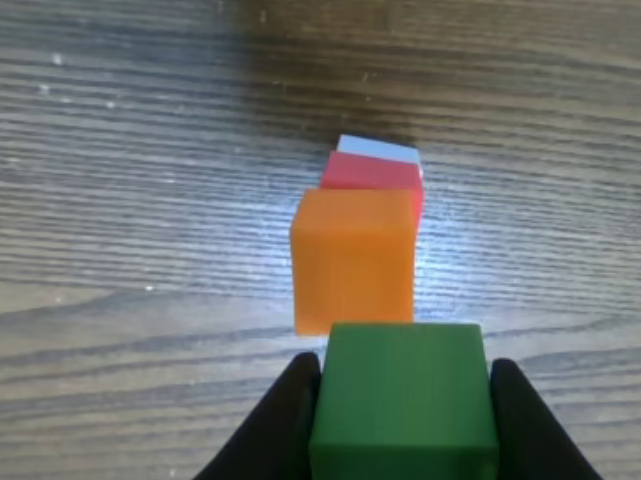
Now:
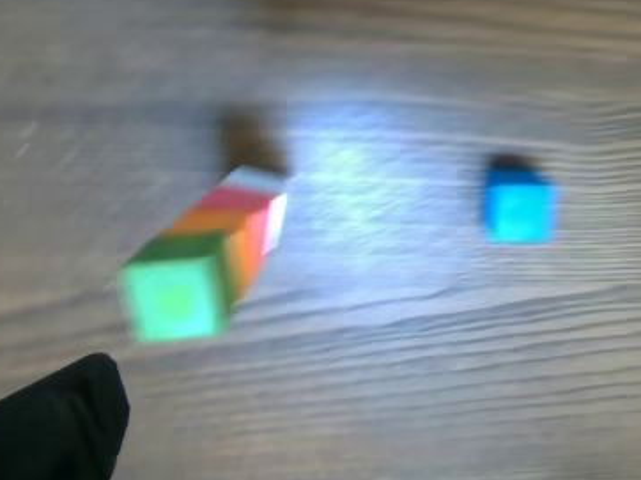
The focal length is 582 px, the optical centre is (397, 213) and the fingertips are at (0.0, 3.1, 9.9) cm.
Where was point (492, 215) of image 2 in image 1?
out of view
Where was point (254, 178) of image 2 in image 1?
[374, 148]
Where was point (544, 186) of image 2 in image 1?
out of view
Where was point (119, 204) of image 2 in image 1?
[176, 174]
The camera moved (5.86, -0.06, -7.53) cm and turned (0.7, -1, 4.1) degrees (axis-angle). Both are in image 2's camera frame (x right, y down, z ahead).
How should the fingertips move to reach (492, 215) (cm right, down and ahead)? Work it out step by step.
Match in image 1: out of view, so can't triangulate
Estimated depth ≈ 25.2 cm
Right of the camera = (x − centre x) × depth ÷ focal length = (492 − 397) × 25.2 ÷ 582 = 4.1 cm
Down from the camera = (y − centre y) × depth ÷ focal length = (215 − 213) × 25.2 ÷ 582 = 0.1 cm
Offset = (right, down, depth) − fingertips = (4.1, 0.1, 25.2) − (0.0, 3.1, 9.9) = (4.1, -3.0, 15.3) cm
Would the fingertips close on that exact spot? no
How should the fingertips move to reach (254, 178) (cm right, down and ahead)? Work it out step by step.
Match in image 1: (374, 148)
Lens distortion: small
Without the rotation = (374, 148) rotated by (-0.7, 1, -4.1) degrees = (380, 157)
Disparity in x = 380 − 254 = 126 px
Pixels from centre = 380 − 397 = -17 px
Depth = (focal length × move right − pixels from centre × move ahead) ÷ disparity = (582 × 5.86 − (-17) × (-7.53)) ÷ 126 = (3410.52 − 128.01) ÷ 126 = 3282.51 ÷ 126 = 26.1 cm
Right of the camera = (x − centre x) × depth ÷ focal length = (254 − 397) × 26.1 ÷ 582 = -6.4 cm
Down from the camera = (y − centre y) × depth ÷ focal length = (178 − 213) × 26.1 ÷ 582 = -1.6 cm
Offset = (right, down, depth) − fingertips = (-6.4, -1.6, 26.1) − (0.0, 3.1, 9.9) = (-6.4, -4.7, 16.2) cm
Would the fingertips close on that exact spot? no
